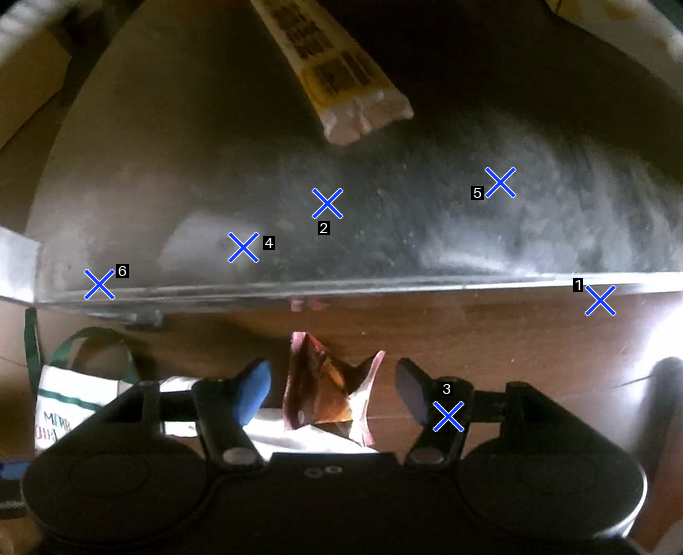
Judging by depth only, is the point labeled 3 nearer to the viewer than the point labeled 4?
yes
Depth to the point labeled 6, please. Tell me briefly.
Roughly 0.098 m from the viewpoint.
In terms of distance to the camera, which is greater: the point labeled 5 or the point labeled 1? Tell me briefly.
Farther: the point labeled 1
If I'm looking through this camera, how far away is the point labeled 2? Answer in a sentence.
It's about 0.089 m away.
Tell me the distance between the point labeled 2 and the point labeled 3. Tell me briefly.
Close to 0.067 m.
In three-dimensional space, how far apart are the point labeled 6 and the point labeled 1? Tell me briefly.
0.300 m or so.
